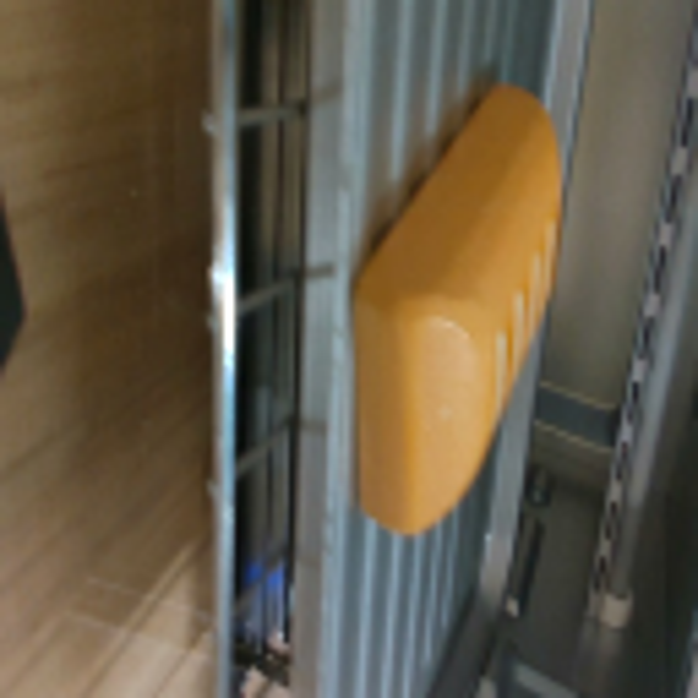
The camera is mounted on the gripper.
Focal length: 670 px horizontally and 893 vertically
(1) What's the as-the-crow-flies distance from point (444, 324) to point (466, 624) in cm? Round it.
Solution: 20
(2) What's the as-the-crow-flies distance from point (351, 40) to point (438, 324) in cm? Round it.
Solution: 5
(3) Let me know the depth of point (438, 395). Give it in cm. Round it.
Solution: 15
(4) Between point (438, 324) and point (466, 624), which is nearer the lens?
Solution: point (438, 324)
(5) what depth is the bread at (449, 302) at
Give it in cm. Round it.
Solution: 14
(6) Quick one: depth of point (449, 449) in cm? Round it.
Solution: 15
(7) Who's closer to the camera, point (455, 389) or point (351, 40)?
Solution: point (351, 40)
